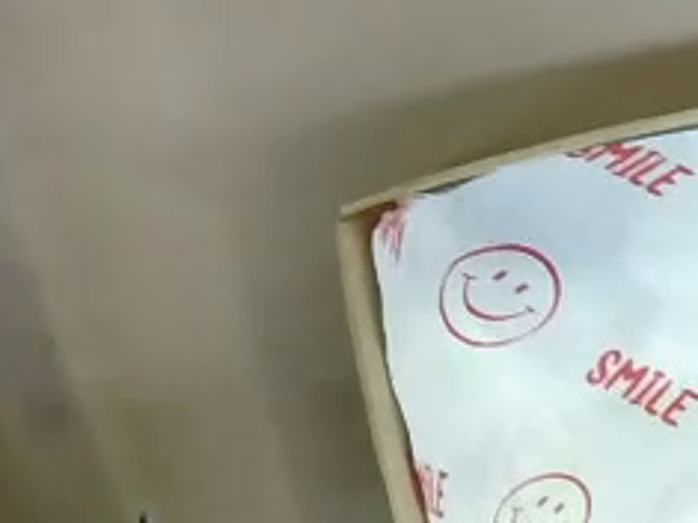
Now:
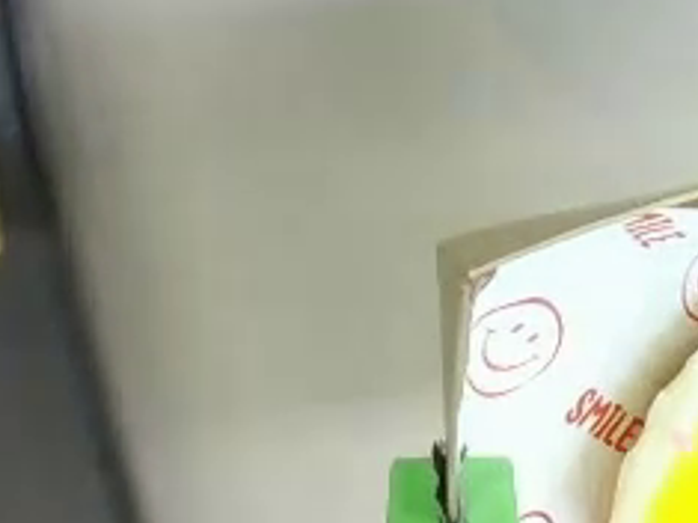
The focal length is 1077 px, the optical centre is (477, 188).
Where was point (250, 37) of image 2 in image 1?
out of view
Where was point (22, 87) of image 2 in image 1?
out of view
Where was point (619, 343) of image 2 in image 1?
moved
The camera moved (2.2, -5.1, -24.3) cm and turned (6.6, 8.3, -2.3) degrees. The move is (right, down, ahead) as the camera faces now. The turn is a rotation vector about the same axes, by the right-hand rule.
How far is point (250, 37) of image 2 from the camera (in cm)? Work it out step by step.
Same point in image 1: out of view, so can't triangulate
Depth by eye ≈ 37.0 cm
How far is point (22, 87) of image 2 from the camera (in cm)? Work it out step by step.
Same point in image 1: out of view, so can't triangulate
Depth by eye ≈ 35.5 cm
